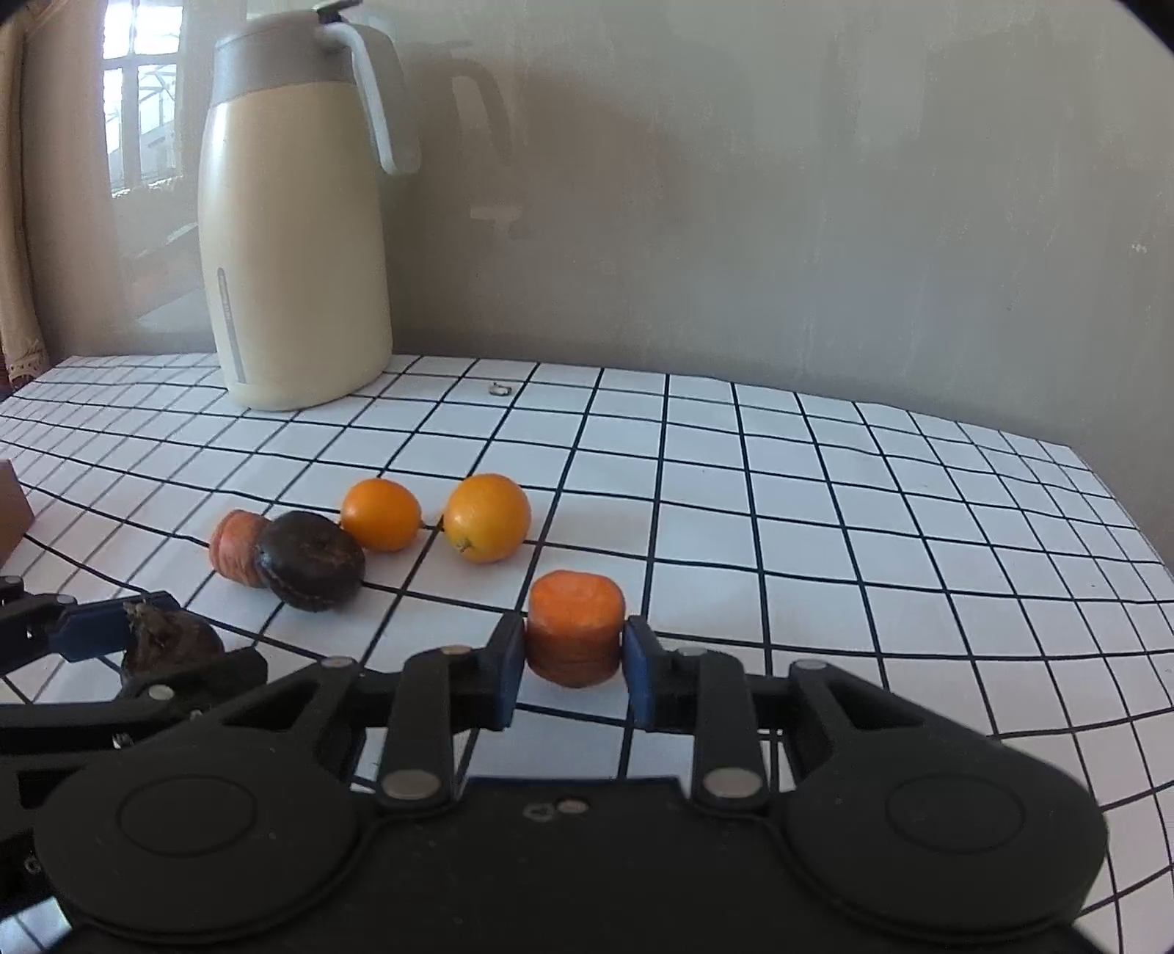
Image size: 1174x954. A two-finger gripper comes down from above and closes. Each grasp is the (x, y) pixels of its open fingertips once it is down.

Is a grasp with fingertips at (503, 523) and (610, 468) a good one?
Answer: No

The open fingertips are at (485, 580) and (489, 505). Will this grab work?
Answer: Yes

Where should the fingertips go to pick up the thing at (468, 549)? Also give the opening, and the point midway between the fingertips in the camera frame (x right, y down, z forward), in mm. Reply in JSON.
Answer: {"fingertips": [[421, 544], [553, 549]], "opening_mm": 55, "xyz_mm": [-36, 20, 219]}

